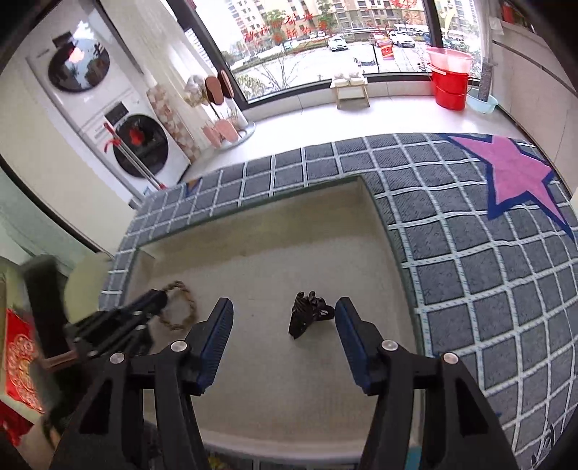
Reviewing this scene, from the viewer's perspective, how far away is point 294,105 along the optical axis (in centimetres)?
157.2

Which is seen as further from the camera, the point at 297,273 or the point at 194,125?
the point at 194,125

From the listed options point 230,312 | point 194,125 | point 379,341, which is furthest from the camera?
point 194,125

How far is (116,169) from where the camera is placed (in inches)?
40.65

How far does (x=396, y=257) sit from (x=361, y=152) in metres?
0.168

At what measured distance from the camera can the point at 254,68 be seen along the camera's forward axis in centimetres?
137.3

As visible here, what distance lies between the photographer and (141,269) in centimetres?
25.7

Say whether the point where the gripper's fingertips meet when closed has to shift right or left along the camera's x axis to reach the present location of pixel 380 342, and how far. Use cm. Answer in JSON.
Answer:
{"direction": "right", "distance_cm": 3.7}

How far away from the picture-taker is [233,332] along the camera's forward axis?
0.179 meters

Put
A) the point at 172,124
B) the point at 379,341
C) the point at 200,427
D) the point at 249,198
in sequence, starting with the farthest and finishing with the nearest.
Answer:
the point at 172,124 → the point at 249,198 → the point at 200,427 → the point at 379,341

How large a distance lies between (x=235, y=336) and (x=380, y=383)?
0.460ft

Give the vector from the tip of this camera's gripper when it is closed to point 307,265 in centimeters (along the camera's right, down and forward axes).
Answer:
(2.0, -2.0, 6.1)

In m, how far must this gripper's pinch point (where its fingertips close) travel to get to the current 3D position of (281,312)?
0.049

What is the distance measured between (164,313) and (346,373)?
7.76 inches

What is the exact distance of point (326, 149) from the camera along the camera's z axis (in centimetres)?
27.0

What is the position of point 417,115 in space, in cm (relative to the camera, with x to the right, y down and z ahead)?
(89.4, -87.3, 109.1)

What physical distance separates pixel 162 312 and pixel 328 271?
0.186 metres

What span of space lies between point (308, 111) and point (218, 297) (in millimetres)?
1745

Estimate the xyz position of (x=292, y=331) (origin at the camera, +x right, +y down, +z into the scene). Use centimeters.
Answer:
(0.7, 6.3, 15.9)

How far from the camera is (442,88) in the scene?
946 millimetres

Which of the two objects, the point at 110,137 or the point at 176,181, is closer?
the point at 110,137

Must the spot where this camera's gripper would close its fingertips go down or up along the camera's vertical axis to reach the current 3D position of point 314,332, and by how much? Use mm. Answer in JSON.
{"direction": "down", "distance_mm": 28}

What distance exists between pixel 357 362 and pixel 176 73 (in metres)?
1.962

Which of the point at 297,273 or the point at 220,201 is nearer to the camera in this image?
the point at 297,273

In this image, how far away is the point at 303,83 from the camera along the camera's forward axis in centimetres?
145.9

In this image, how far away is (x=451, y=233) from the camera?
0.155m

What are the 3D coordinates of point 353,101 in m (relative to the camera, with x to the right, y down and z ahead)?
(0.530, -1.091, 1.354)
